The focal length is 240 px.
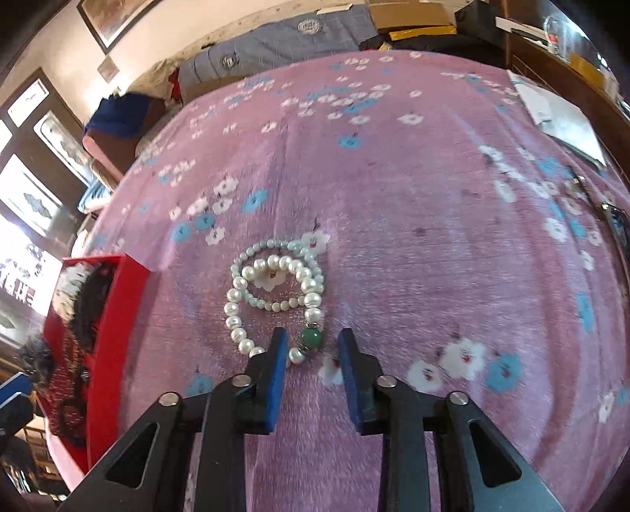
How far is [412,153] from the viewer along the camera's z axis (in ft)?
0.58

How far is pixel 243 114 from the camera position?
305 millimetres

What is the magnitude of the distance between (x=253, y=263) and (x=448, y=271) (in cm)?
13.0

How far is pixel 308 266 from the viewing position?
15.4 cm

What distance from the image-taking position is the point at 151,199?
0.27m

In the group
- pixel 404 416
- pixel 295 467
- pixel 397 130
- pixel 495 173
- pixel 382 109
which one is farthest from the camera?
pixel 382 109

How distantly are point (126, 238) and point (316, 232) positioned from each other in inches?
10.18

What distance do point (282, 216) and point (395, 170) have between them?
0.322 feet

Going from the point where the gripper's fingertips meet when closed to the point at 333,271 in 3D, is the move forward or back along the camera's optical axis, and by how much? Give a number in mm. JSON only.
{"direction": "forward", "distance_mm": 21}

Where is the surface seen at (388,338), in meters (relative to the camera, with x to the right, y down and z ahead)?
(0.042, 0.036, 0.124)

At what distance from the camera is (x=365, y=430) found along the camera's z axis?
0.216 ft

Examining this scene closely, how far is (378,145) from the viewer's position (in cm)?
19.2

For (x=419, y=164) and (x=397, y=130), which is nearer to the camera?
(x=419, y=164)

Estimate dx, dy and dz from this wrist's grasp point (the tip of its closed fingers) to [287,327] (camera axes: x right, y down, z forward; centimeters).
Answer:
(-1.5, -0.3, 1.3)

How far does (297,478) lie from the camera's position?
99mm

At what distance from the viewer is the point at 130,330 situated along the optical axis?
0.571 feet

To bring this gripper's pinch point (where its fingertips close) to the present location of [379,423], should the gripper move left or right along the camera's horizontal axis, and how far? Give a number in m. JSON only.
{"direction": "right", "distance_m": 0.021}

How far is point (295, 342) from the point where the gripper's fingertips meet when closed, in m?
0.01

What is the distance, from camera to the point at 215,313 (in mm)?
160

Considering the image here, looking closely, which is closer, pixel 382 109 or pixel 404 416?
pixel 404 416

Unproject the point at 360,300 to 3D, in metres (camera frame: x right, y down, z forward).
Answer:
(0.029, 0.017, 0.137)

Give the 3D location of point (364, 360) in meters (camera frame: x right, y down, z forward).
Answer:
(0.022, 0.037, 0.093)

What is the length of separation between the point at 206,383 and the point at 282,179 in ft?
0.57

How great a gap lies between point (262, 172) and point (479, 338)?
22.1 centimetres

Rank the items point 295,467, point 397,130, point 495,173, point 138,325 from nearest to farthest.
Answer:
point 295,467 → point 495,173 → point 138,325 → point 397,130

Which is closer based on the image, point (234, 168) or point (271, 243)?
point (271, 243)

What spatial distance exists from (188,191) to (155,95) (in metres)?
1.84
